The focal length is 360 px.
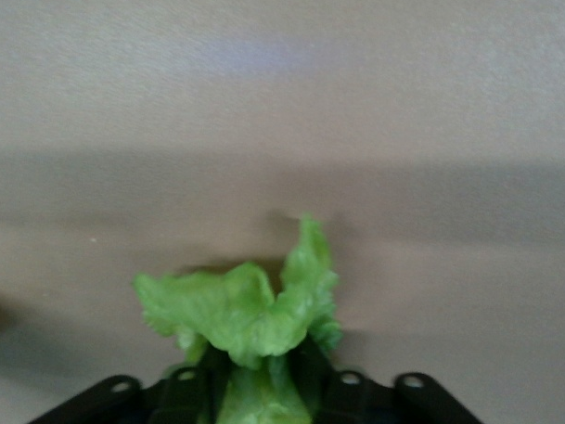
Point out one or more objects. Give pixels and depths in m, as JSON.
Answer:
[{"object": "leaf", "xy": [246, 314], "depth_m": 0.122}]

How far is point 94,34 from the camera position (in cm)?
13.3

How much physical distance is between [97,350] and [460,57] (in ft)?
0.636

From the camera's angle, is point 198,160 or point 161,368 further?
point 161,368

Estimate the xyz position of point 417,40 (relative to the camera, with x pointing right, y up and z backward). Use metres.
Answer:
(0.046, 0.059, -0.122)

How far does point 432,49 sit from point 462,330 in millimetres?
109

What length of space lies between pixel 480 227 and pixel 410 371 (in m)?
0.068

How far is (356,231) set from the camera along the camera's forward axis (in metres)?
0.139

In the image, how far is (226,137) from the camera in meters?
0.137

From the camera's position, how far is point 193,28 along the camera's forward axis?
0.421ft

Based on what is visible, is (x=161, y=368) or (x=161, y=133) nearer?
(x=161, y=133)

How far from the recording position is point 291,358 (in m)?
0.132

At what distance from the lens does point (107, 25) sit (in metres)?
0.131

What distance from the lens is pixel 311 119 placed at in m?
0.132

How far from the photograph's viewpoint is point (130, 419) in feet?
0.339

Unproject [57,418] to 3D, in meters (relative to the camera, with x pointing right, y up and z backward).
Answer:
(-0.060, -0.055, -0.094)

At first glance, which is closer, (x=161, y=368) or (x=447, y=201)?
(x=447, y=201)

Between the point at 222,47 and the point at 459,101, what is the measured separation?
0.086 m
